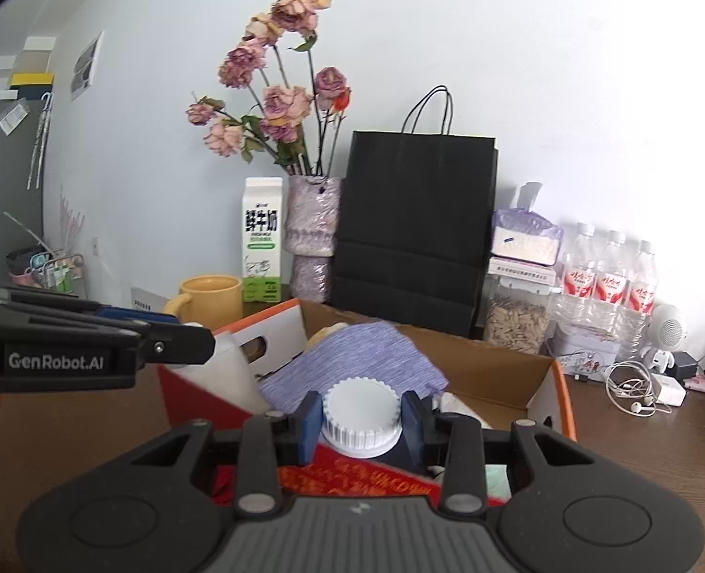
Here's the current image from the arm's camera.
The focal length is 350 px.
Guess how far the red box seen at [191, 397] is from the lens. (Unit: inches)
9.5
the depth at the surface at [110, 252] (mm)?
1251
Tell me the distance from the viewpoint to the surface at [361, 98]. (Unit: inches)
25.7
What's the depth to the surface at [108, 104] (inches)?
44.6
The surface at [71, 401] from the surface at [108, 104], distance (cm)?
149.7
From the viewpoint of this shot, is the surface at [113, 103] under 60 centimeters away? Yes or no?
No.
